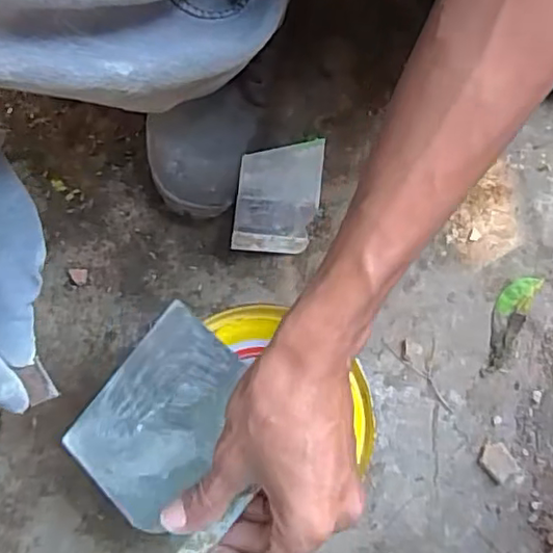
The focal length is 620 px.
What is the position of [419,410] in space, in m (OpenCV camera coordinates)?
(0.130, 0.118, 0.587)

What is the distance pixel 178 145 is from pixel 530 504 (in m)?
0.451

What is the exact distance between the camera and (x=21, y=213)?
1.253 feet

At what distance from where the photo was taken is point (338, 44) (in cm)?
60.9

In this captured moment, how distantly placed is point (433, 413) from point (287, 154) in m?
0.273

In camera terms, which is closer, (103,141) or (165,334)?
(165,334)

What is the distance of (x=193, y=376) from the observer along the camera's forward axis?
417 mm

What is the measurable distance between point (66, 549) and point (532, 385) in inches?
17.18

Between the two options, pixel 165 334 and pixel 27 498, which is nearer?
pixel 165 334

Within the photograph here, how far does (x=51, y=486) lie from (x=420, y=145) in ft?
1.433

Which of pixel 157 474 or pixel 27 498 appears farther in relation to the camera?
pixel 27 498

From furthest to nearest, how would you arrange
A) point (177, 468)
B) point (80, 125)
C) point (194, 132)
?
point (80, 125), point (194, 132), point (177, 468)

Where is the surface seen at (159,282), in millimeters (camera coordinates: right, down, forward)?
(-109, 2, 585)

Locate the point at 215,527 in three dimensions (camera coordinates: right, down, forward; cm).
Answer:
(-3.6, 14.7, 39.6)

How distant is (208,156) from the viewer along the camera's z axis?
0.538 m

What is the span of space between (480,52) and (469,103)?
26mm

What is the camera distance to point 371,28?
613 millimetres

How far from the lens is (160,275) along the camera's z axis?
586 millimetres

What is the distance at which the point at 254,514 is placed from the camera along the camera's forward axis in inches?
15.50

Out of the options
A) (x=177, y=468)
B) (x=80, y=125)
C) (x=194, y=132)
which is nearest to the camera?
(x=177, y=468)

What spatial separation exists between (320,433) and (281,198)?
27.8cm

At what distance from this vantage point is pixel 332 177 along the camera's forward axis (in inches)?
23.50

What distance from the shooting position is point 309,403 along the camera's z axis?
342 mm
